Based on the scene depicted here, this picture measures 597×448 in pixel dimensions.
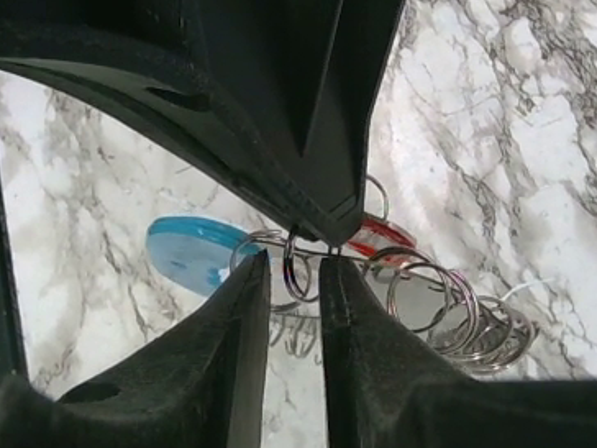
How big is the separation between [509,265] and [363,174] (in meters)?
0.260

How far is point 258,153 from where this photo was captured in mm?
114

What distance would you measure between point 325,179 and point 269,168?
0.024 meters

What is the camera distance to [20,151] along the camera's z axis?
0.457 m

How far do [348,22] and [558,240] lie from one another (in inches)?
11.56

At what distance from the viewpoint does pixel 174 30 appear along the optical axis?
85 millimetres

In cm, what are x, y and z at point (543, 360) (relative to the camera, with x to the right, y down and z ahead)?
(14.2, 7.8, 37.1)

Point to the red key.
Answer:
(379, 238)

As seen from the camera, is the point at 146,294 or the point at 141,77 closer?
the point at 141,77

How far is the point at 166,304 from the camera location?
41.5 centimetres

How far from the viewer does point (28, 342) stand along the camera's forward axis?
0.425 metres

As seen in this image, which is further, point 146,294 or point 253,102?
point 146,294

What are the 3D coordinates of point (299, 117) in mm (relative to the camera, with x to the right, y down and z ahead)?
(0, -21, 128)

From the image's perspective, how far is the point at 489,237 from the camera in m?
0.391

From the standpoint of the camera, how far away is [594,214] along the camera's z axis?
15.12 inches

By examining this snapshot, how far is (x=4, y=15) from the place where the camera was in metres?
0.072

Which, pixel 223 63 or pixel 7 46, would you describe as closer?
pixel 7 46

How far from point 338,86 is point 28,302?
1.161ft
